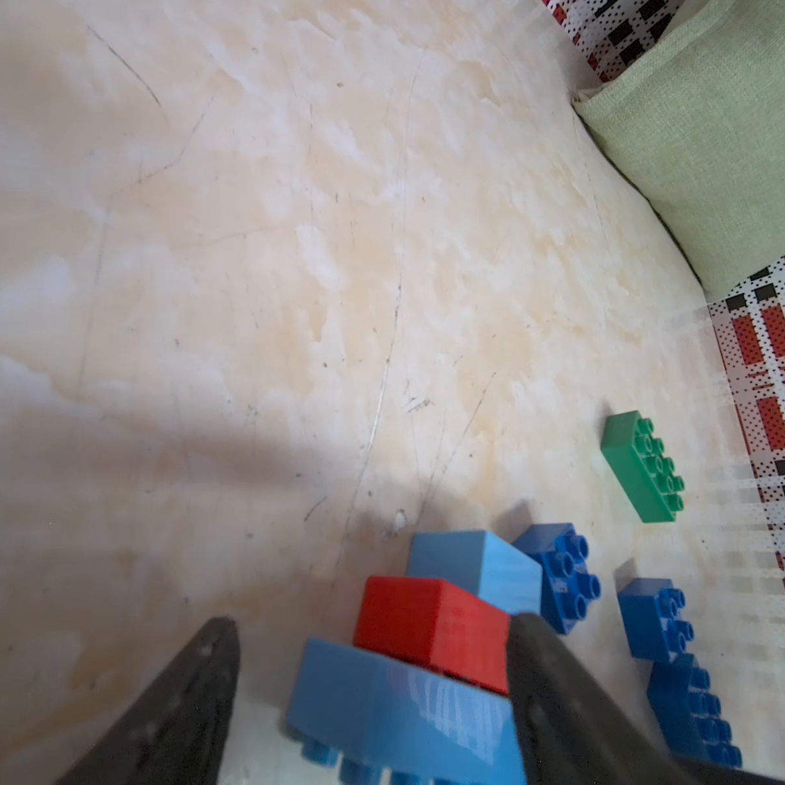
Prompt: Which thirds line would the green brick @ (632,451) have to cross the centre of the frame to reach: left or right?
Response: Left.

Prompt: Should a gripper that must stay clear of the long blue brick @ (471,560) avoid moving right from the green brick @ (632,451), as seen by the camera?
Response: No.

